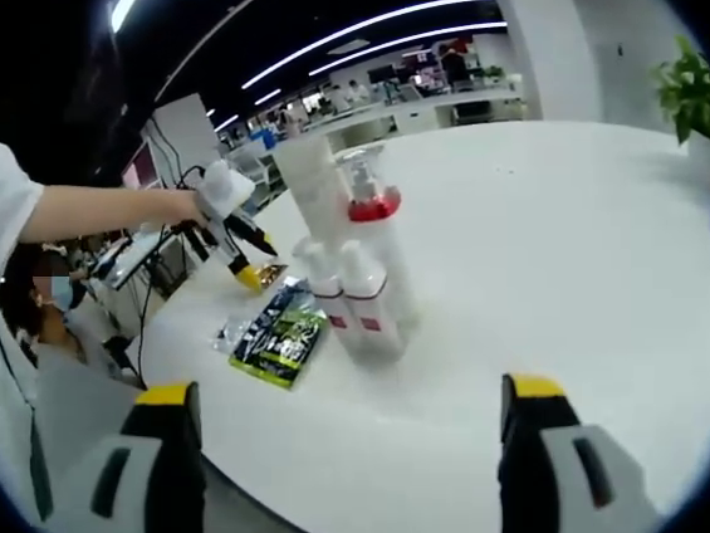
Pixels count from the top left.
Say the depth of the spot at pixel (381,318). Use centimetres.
about 19.5 centimetres
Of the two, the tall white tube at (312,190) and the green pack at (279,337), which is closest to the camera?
the tall white tube
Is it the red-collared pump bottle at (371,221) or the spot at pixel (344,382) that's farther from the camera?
the spot at pixel (344,382)
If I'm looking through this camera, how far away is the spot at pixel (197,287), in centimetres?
about 51.2 centimetres
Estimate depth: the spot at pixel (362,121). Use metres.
about 2.401 metres
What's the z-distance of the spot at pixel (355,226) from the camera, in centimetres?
about 20.3 centimetres
